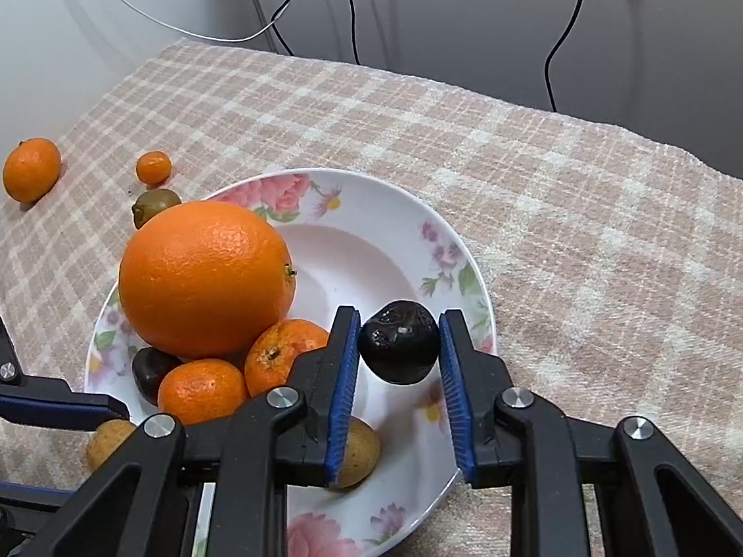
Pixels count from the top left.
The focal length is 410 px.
Do you know how wide the dark fruit at (400, 335) is in cm?
Answer:
2.4
What's the distance from my viewpoint to the dark fruit at (400, 335) in cm?
Answer:
11.1
Give me the range from the camera to the floral white plate. Answer in cm.
Answer:
17.7
Need depth of the green fruit at (152, 202) from the camera. Answer in cm.
Answer:
21.1
